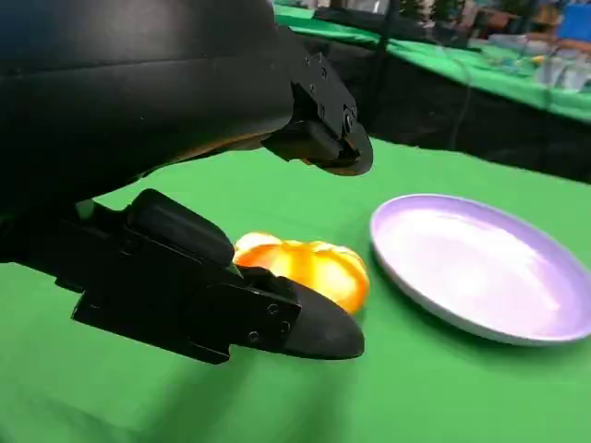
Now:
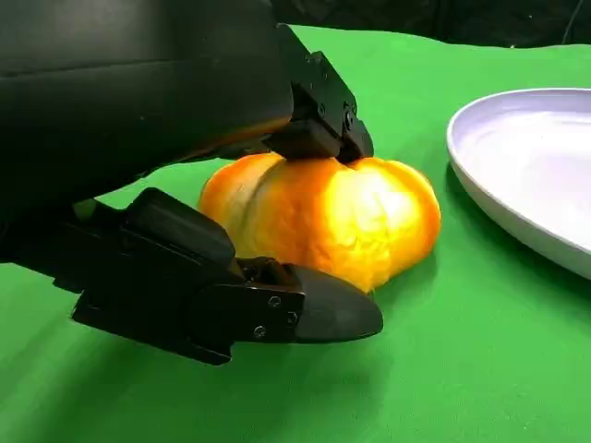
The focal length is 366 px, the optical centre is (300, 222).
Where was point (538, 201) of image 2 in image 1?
[426, 274]
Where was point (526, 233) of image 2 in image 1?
[417, 297]
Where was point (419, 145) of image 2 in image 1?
[354, 229]
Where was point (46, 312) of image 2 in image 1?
[121, 345]
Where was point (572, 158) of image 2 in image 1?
[448, 244]
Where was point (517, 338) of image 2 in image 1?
[410, 357]
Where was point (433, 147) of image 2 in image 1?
[363, 231]
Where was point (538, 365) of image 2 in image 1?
[420, 371]
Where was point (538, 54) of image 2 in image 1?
[433, 157]
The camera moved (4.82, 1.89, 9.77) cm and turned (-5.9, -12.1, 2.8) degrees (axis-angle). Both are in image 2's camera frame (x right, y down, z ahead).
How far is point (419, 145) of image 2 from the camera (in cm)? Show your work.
Match in image 1: (354, 229)
Lens distortion: small
Corrected for the turn = (354, 229) rotated by (5.9, 12.1, -2.8) degrees = (437, 186)
Disparity in y = 186 − 145 = 41 px
Pixels from centre = 186 − 222 = -36 px
Depth = (focal length × move down − pixels from centre × move ahead) / disparity = (366 × 1.89 − (-36) × 9.77) / 41 = (691.74 − (-351.72)) / 41 = 1043.46 / 41 = 25.5 cm
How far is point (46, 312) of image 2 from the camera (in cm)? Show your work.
Match in image 1: (121, 345)
Lens distortion: small
Corrected for the turn = (121, 345) rotated by (5.9, 12.1, -2.8) degrees = (217, 303)
Disparity in x = 217 − 46 = 171 px
Pixels from centre = 217 − 300 = -83 px
Depth = (focal length × move right − pixels from centre × move ahead) / disparity = (366 × 4.82 − (-83) × 9.77) / 171 = (1764.12 − (-810.91)) / 171 = 2575.03 / 171 = 15.1 cm
